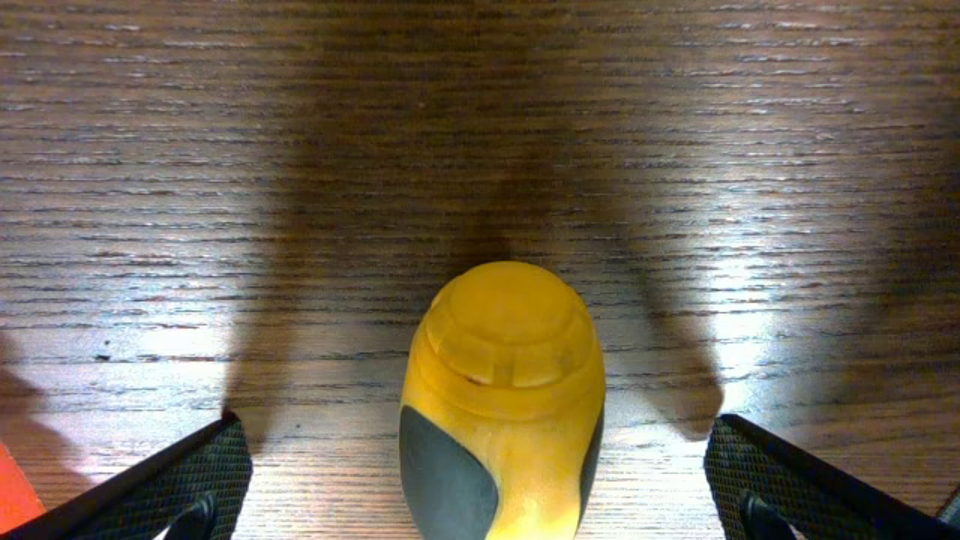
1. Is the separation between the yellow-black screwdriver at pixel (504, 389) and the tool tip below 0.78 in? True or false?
false
